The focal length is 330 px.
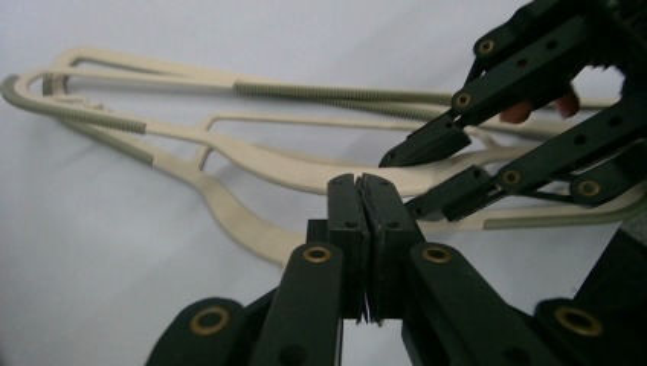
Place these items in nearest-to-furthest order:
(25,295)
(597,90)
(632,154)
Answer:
(632,154), (25,295), (597,90)

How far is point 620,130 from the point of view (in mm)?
102

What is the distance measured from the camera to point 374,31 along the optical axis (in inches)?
10.75

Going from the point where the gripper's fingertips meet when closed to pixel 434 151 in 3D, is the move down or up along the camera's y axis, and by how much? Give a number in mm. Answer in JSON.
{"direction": "up", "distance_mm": 21}

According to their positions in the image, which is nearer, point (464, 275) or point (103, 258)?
point (464, 275)

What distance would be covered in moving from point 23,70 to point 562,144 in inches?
13.27

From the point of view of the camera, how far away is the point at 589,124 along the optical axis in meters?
0.107

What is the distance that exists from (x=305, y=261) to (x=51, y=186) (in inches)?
8.16

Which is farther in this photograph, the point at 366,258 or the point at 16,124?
the point at 16,124

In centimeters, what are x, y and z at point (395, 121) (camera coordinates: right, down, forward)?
(5.0, -4.3, 22.8)

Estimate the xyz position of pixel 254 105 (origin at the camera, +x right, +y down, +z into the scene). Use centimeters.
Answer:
(-4.9, -5.4, 23.2)

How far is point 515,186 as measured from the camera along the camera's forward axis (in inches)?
4.69

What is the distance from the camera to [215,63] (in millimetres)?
252

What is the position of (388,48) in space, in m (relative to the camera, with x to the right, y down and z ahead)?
(0.051, -0.108, 0.263)

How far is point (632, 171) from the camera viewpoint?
0.103 m

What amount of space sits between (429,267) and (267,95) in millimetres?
200

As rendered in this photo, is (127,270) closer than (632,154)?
No

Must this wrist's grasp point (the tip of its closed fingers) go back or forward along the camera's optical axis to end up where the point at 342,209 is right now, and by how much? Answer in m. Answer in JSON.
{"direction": "back", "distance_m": 0.030}

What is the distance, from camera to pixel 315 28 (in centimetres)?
27.4

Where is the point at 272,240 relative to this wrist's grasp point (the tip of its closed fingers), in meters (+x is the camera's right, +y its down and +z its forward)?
(-0.038, 0.024, 0.070)

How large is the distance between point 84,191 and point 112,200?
19 mm

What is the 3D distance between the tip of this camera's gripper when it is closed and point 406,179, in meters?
0.039

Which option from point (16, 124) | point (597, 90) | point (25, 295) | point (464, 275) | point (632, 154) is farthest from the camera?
point (597, 90)

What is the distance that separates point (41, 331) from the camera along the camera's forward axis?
0.161m

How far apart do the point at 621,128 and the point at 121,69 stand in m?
0.293

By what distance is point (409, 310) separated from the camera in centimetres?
7.1
